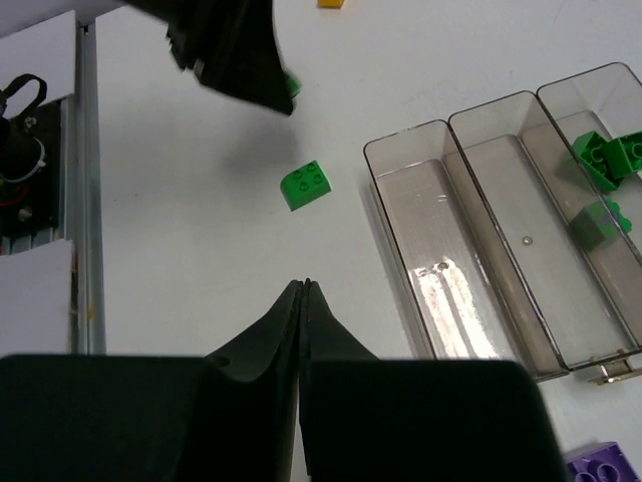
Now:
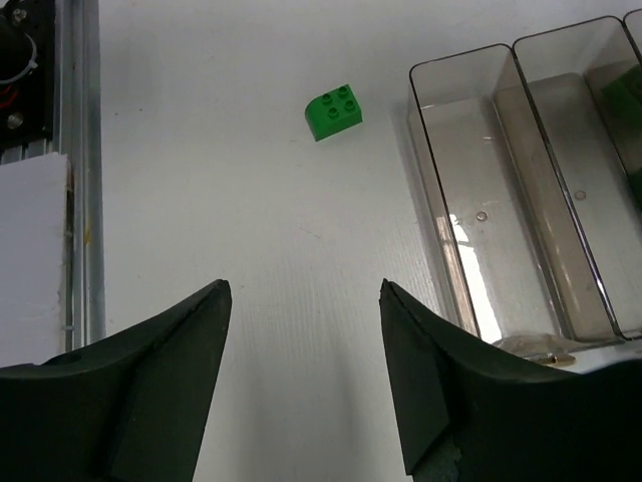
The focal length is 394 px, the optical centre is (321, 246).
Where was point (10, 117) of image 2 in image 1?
[21, 211]
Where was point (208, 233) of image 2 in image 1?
[199, 301]
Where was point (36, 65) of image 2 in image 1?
[44, 164]
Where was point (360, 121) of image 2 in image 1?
[329, 190]
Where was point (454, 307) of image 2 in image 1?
[426, 354]
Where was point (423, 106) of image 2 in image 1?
[379, 175]
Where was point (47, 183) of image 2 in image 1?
[54, 266]
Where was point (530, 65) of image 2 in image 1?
[467, 133]
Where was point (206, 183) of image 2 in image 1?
[196, 256]
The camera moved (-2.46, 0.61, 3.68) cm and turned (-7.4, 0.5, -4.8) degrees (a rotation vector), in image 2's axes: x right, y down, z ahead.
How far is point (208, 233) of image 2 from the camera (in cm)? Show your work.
In image 1: (199, 301)
Lens distortion: small
Corrected for the turn = (199, 301) rotated by (7.4, -0.5, 4.8) degrees = (194, 239)
Disparity in x = 194 - 208 = -14 px
Pixels from centre = 194 - 321 = -127 px
Depth = (focal length × move right - pixels from centre × move ahead) / disparity = (394 × (-2.46) - (-127) × 3.68) / (-14) = (-969.24 - (-467.36)) / (-14) = -501.88 / (-14) = 35.8 cm
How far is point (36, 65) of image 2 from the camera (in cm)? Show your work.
In image 1: (44, 164)
Lens distortion: small
Corrected for the turn = (44, 164) rotated by (7.4, -0.5, 4.8) degrees = (38, 84)
Disparity in y = 84 - 65 = 19 px
Pixels from centre = 84 - 246 = -162 px
Depth = (focal length × move down - pixels from centre × move ahead) / disparity = (394 × 0.61 - (-162) × 3.68) / 19 = (240.34 - (-596.16)) / 19 = 836.5 / 19 = 44.0 cm
